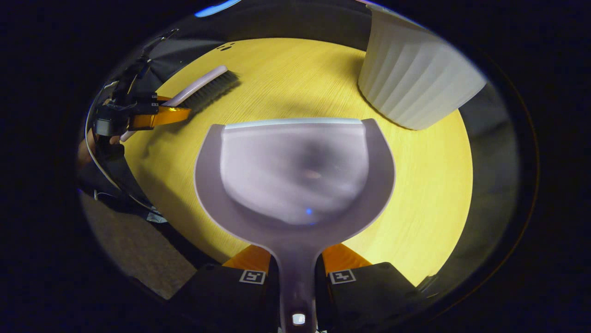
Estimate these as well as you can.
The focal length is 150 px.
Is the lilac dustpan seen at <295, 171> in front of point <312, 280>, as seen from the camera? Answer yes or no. no
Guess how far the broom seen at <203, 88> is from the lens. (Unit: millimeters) Close to 192 millimeters.
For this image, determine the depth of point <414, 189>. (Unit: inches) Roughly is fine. Roughly 7 inches.
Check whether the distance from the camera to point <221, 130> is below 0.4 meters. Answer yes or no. yes
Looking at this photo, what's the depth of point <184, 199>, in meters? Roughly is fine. Around 0.19 meters.
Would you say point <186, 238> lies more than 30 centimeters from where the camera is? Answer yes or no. no
